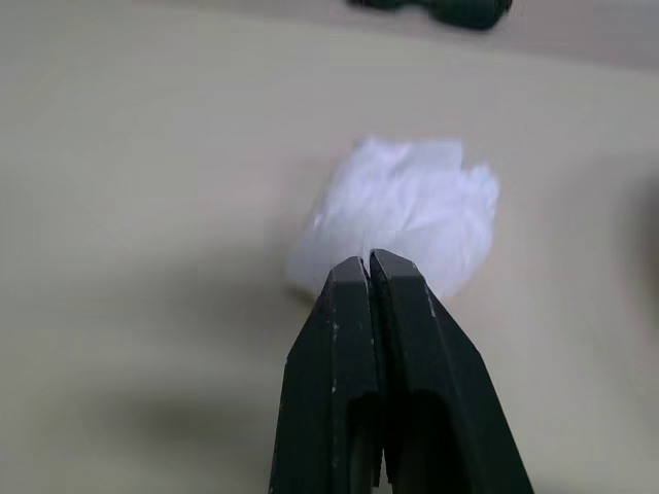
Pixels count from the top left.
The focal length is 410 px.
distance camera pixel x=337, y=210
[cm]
12.5 cm
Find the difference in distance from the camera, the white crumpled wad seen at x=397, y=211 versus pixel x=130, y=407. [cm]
2.2 cm
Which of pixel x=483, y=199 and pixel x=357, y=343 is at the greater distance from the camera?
Pixel x=483, y=199
